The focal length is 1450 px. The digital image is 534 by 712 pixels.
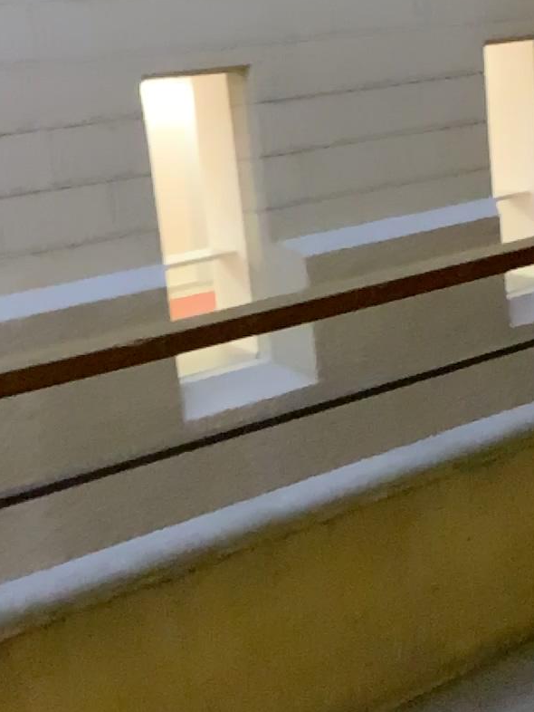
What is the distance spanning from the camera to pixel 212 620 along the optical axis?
288cm

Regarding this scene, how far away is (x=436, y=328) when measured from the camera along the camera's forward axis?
3470mm

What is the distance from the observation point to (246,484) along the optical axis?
10.4 ft

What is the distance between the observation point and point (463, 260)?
3364 mm

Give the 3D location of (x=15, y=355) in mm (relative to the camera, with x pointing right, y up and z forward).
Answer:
(-461, 1, 2669)

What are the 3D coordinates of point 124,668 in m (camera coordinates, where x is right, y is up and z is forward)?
(-0.27, -0.59, 2.75)

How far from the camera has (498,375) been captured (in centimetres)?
373

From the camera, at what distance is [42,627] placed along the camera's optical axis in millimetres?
2635

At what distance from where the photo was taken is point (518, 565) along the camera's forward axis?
3485mm

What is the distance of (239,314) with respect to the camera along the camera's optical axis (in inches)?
116

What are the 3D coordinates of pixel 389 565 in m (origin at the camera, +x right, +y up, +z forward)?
(0.27, -0.47, 3.19)

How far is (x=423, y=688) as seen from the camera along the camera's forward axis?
326 cm
